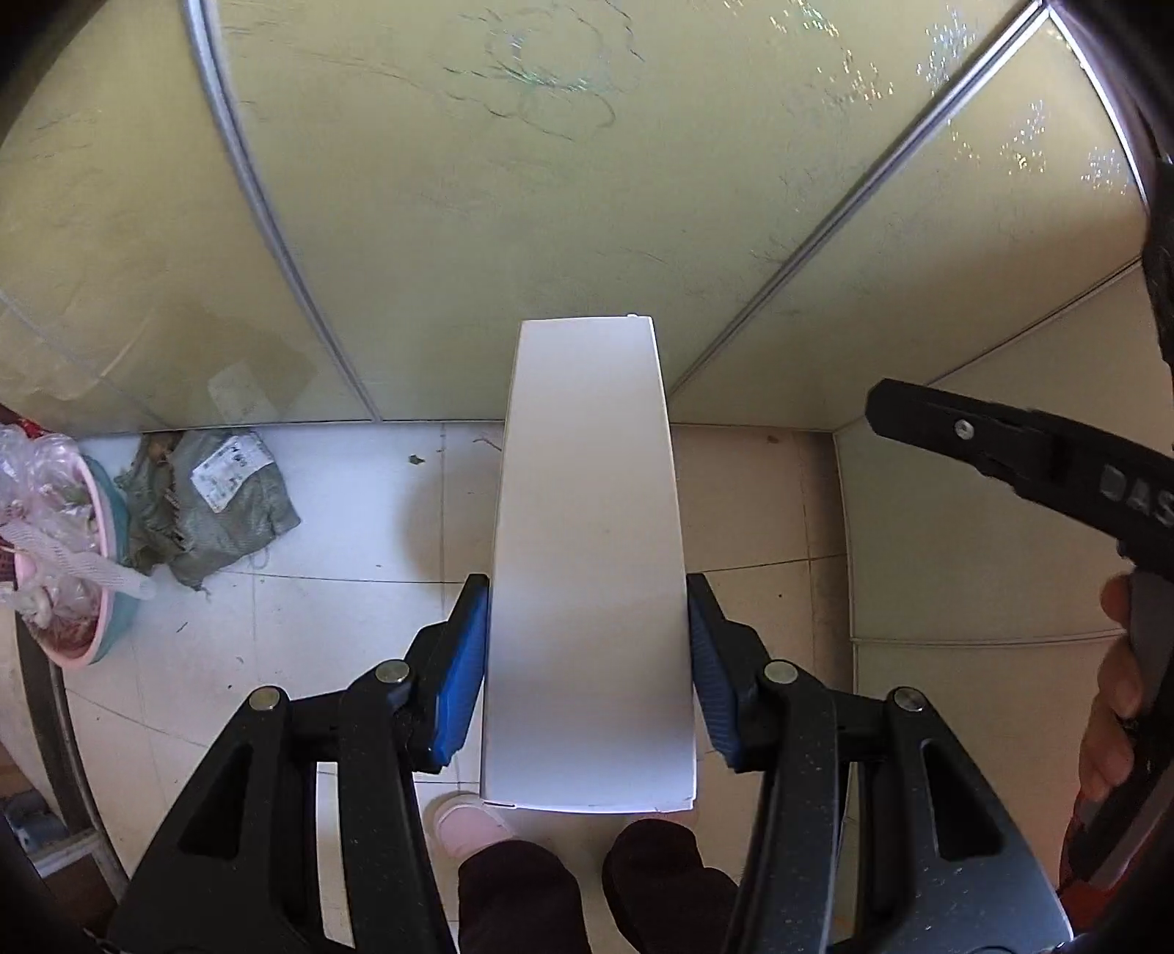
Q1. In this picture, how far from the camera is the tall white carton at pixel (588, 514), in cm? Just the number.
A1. 12.2

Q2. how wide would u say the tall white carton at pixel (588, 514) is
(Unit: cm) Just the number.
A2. 4.9

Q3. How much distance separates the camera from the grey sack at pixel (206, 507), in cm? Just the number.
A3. 42.3

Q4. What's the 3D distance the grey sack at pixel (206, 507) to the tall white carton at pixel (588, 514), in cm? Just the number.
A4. 57.4

